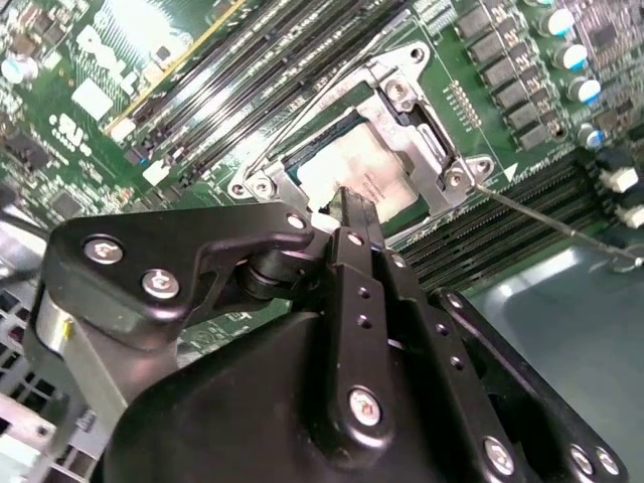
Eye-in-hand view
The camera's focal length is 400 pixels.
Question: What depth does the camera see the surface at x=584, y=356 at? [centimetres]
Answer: 15.7 cm

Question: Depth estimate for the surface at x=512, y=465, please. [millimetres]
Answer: 66 mm

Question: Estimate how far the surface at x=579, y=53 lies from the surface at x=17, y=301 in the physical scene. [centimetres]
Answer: 30.7 cm

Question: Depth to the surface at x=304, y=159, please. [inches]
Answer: 6.7 in

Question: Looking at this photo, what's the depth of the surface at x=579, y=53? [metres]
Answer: 0.142 m

